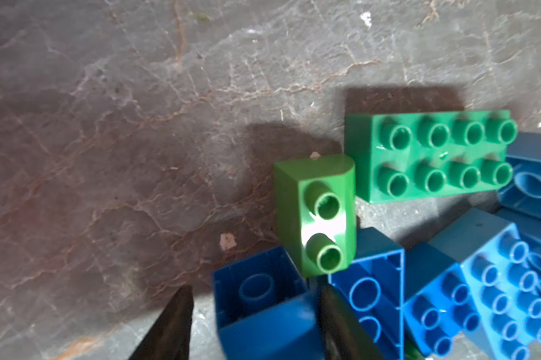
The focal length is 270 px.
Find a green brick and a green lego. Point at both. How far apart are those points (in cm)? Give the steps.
Green brick: pixel (420, 155), depth ≈ 10.4 cm
Green lego: pixel (315, 184), depth ≈ 8.4 cm
Gap in the image plane ≈ 4.6 cm
Depth gap = 10.4 − 8.4 = 2.0 cm
Straight-line distance = √(gap in the image plane² + depth gap²) = √(4.6² + 2.0²) = 5.0 cm
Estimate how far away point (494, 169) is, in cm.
10.6
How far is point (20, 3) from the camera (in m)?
0.085
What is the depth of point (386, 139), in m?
0.096
